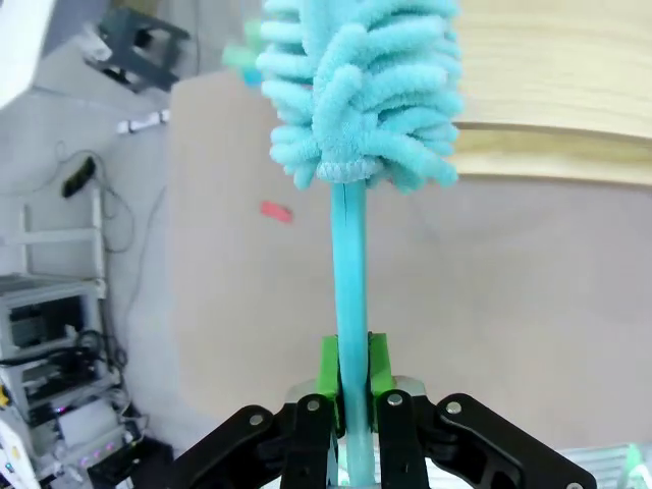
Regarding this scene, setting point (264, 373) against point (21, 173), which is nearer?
point (264, 373)

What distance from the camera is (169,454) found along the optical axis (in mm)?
1773

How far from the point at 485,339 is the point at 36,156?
113.38 inches

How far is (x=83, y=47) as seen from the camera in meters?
1.165

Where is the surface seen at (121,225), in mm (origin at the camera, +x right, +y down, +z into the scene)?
(-1092, -134, 1737)

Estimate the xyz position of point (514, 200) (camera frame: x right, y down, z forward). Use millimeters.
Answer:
(248, -68, 449)

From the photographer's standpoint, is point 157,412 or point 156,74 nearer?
point 156,74

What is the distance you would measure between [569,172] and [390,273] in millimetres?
276

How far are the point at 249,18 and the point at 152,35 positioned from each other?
55.8 centimetres

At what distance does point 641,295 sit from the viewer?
15.71 inches

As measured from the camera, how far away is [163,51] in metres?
1.531

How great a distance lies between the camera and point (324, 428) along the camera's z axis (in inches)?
3.57

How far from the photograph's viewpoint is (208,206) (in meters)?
0.575

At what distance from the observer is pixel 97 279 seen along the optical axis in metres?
1.735

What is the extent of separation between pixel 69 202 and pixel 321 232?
210.1 cm

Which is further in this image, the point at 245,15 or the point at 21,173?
the point at 21,173

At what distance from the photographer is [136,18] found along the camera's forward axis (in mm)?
1283
